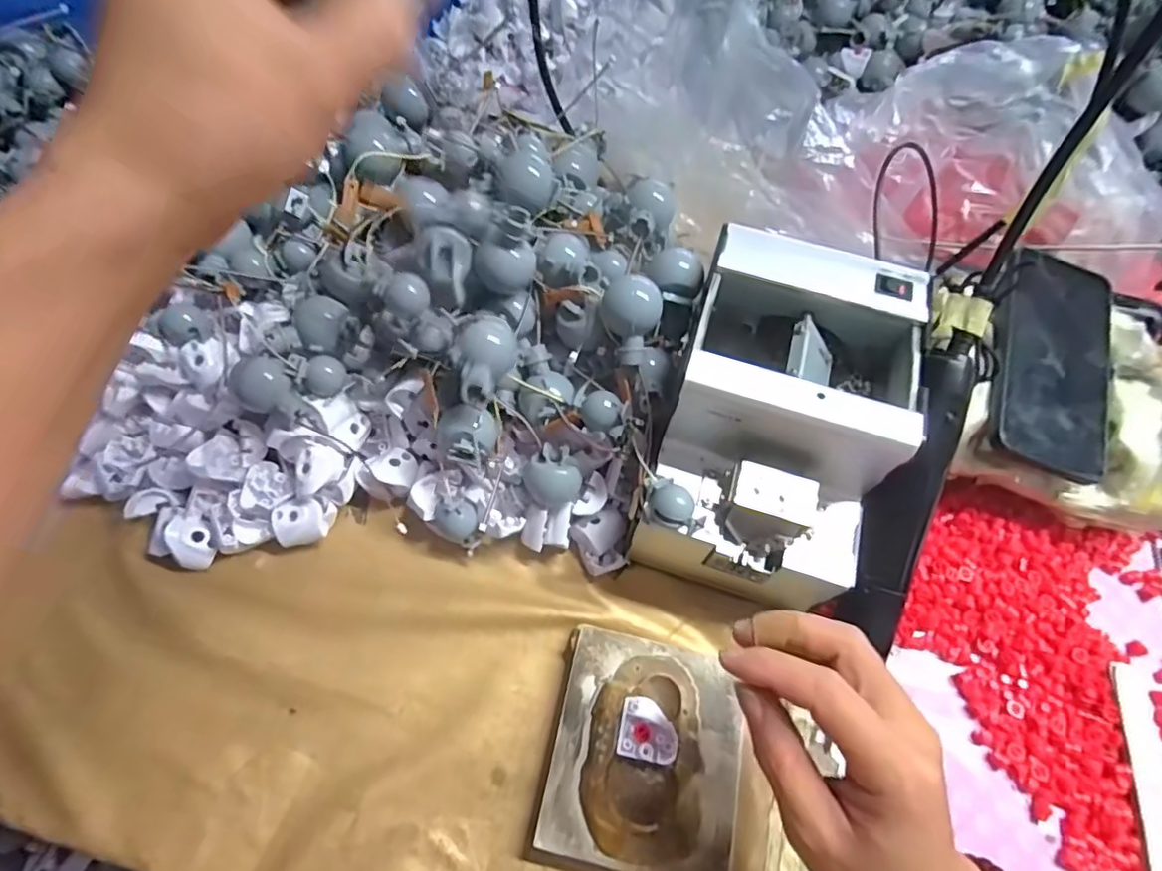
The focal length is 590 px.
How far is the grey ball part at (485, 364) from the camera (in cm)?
34.6
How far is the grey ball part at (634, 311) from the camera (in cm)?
36.8
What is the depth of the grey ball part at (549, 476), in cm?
38.1
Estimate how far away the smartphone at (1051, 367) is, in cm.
40.8
